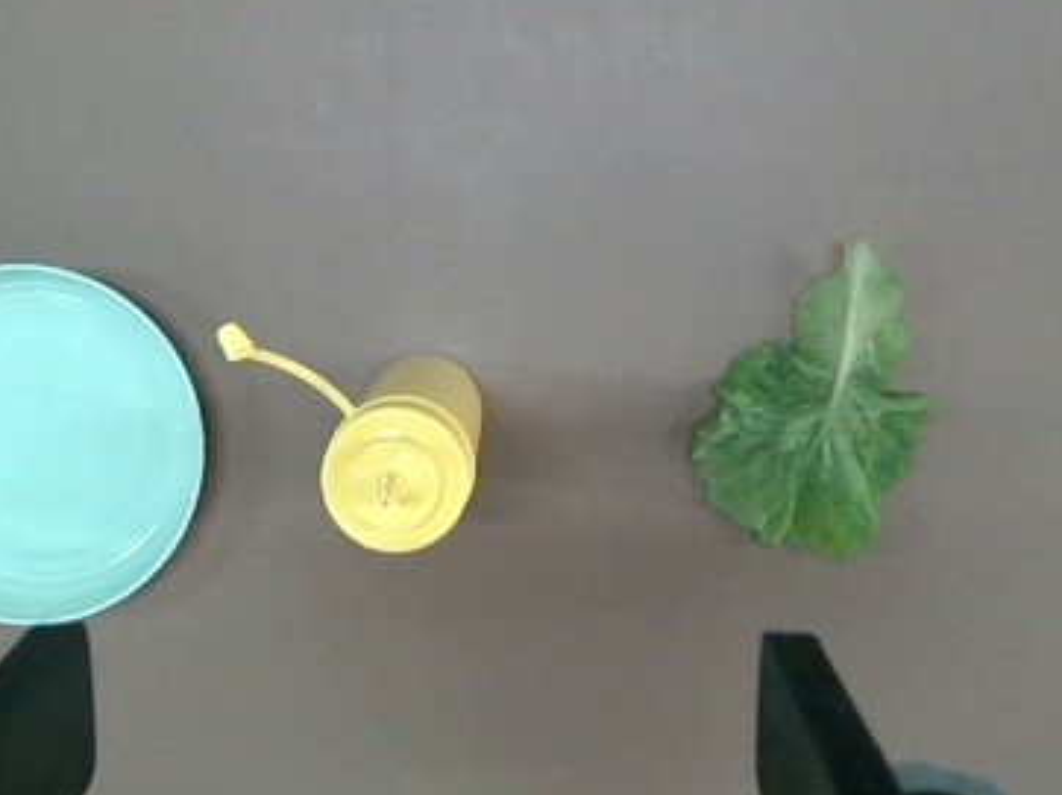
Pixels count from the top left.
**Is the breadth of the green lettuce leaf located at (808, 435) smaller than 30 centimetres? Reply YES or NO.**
YES.

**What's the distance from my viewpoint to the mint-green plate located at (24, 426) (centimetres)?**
About 63.1 centimetres.

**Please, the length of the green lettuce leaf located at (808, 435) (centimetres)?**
About 15.8 centimetres.

